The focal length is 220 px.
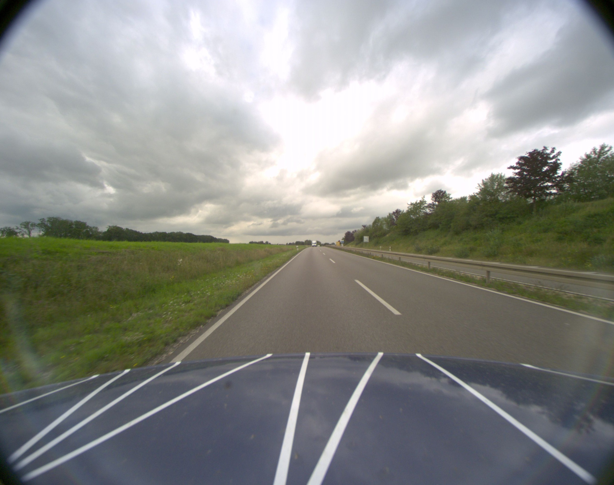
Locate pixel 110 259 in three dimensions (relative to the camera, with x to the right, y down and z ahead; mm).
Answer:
(-7562, 557, 8250)

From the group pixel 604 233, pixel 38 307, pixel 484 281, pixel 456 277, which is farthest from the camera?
pixel 604 233

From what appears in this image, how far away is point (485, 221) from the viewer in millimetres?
29286

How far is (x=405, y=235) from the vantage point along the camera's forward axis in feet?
176

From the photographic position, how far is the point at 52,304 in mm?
5203

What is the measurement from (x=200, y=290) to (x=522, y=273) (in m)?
10.7

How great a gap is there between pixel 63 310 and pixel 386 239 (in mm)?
67901

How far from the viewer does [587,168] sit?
84.3ft

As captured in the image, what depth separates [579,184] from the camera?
26103mm

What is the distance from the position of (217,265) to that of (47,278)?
8.53 metres

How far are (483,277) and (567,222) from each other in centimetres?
1982

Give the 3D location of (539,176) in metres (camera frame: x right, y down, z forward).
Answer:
(29.16, -8.59, 27.19)

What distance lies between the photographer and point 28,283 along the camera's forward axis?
5.27 metres

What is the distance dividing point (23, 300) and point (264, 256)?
20974mm

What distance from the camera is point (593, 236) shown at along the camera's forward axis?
53.4 ft

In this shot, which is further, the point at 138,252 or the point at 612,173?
the point at 612,173

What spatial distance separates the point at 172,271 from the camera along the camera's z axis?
392 inches

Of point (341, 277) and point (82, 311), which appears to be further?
point (341, 277)

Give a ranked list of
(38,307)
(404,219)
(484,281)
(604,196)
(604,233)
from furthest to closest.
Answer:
(404,219)
(604,196)
(604,233)
(484,281)
(38,307)

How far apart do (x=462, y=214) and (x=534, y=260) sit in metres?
19.5

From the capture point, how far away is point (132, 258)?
9.17m

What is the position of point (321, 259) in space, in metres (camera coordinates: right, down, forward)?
(1.23, 1.37, 19.56)

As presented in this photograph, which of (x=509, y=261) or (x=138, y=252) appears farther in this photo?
(x=509, y=261)
